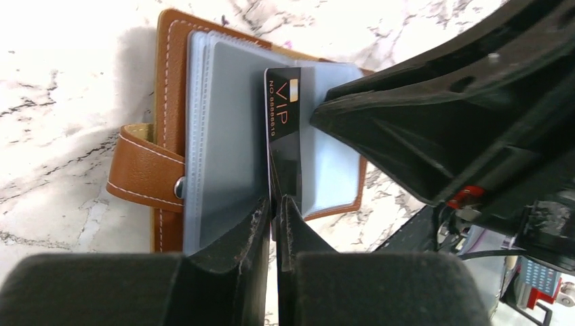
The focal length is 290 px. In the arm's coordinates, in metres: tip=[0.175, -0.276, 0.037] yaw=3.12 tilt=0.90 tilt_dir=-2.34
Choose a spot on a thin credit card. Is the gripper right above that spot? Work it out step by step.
Thin credit card: at (282, 79)
Where the gripper would land: (248, 191)
Offset right in the picture ≈ 0.007 m
Offset up in the picture ≈ 0.060 m
Picture right, in the arm's axes = (cos(yaw), sin(yaw)) = (cos(3.12), sin(3.12)) = (-1.000, 0.022)
Picture up, in the arm's axes = (-sin(yaw), cos(yaw)) = (-0.022, -1.000)
Move = offset right × picture right + offset up × picture up = 0.007 × (-1.000, 0.022) + 0.060 × (-0.022, -1.000) = (-0.008, -0.060) m
Goal = tip + move = (0.175, -0.276) + (-0.008, -0.060) = (0.167, -0.336) m
Length of the move = √((-0.008)² + (-0.060)²) = 0.061 m
Lined up (within 0.02 m)? 0.061 ≥ 0.02, so no
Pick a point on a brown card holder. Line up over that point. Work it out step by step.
Brown card holder: at (146, 170)
Where the gripper would land: (248, 191)
Offset right in the picture ≈ -0.059 m
Offset up in the picture ≈ 0.028 m
Picture right, in the arm's axes = (cos(yaw), sin(yaw)) = (cos(3.12), sin(3.12)) = (-1.000, 0.022)
Picture up, in the arm's axes = (-sin(yaw), cos(yaw)) = (-0.022, -1.000)
Move = offset right × picture right + offset up × picture up = -0.059 × (-1.000, 0.022) + 0.028 × (-0.022, -1.000) = (0.058, -0.029) m
Goal = tip + move = (0.175, -0.276) + (0.058, -0.029) = (0.233, -0.305) m
Length of the move = √(0.058² + (-0.029)²) = 0.065 m
Already lined up (within 0.02 m)? 0.065 ≥ 0.02, so no
